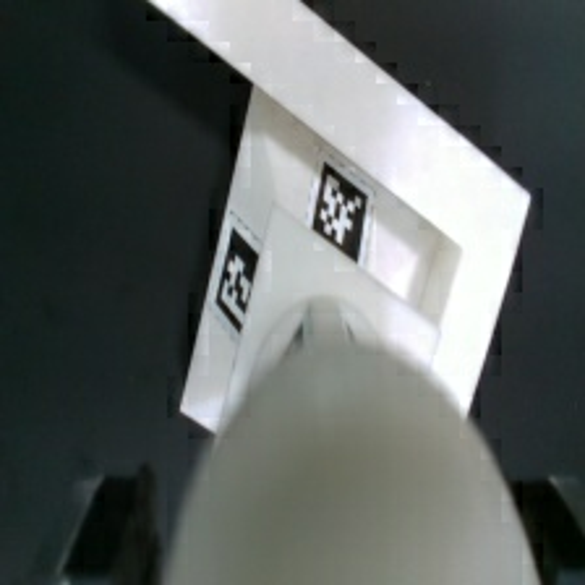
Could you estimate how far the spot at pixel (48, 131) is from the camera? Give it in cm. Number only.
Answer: 17.6
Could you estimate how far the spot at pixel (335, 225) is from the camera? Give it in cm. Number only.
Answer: 17.0
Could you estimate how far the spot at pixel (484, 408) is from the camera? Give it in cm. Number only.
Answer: 20.3
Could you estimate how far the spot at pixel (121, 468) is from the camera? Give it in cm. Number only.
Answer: 19.7
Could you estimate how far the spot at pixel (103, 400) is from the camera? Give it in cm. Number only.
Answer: 19.3
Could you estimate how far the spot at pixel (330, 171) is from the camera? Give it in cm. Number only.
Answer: 17.2
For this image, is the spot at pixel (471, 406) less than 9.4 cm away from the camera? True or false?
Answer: false
